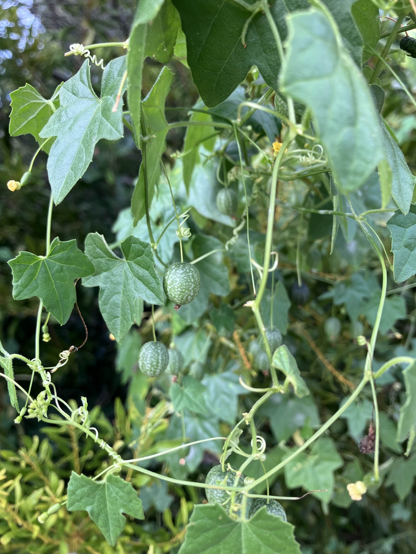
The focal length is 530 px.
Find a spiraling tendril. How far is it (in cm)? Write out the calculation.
Pixel: (86, 54)
Endpoints: (70, 45), (104, 66)
Span in pixels = √((104 - 70)² + (66 - 45)²) = 40 px
Real span ≈ 2.2 cm
Distance = focal length × real span / span in pixels = 530 × 2.2 / 40 = 29.1 cm
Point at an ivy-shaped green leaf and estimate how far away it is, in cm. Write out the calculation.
Pixel: (333, 97)
Endpoints: (298, 12), (365, 179)
Span in pixels = √((365 - 298)² + (179 - 12)²) = 180 px
Real span ≈ 6.6 cm
Distance = focal length × real span / span in pixels = 530 × 6.6 / 180 = 19.4 cm
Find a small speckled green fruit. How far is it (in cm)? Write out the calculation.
Pixel: (181, 283)
Endpoints: (178, 309), (184, 261)
Span in pixels = √((184 - 178)² + (309 - 261)²) = 48 px
Real span ≈ 2.8 cm
Distance = focal length × real span / span in pixels = 530 × 2.8 / 48 = 30.9 cm
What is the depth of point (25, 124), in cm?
33.7
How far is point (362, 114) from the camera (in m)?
0.195
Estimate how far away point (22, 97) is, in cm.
32.4
